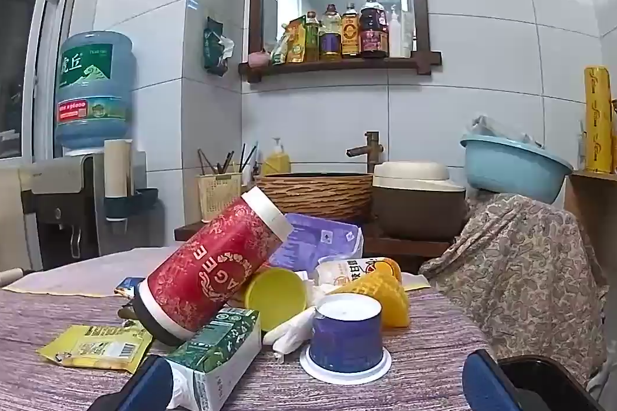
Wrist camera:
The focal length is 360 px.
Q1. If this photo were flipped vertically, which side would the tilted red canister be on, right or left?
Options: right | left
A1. left

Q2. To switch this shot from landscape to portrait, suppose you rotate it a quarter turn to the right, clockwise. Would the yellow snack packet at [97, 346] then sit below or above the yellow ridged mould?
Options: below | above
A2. above

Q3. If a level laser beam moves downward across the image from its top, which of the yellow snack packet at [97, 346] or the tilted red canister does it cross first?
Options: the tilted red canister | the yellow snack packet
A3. the tilted red canister

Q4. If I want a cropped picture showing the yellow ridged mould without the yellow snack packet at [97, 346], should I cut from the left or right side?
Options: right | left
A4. left

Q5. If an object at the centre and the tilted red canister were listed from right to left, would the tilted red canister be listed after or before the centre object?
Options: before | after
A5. after

